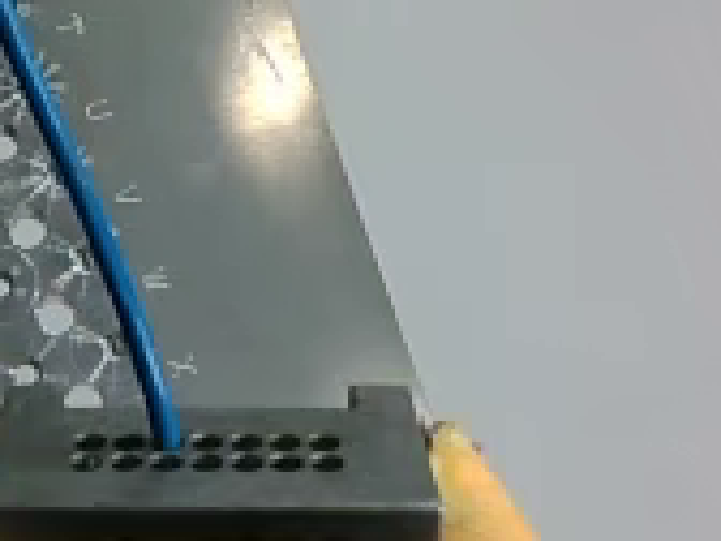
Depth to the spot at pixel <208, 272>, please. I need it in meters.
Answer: 0.281 m
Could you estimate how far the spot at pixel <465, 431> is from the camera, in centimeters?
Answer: 30.7 cm
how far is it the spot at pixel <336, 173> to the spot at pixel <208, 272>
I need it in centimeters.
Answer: 3.7 cm
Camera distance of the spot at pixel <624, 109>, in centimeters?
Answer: 33.1 cm
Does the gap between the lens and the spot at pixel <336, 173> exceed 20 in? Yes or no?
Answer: no
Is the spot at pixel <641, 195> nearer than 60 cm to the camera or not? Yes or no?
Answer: yes
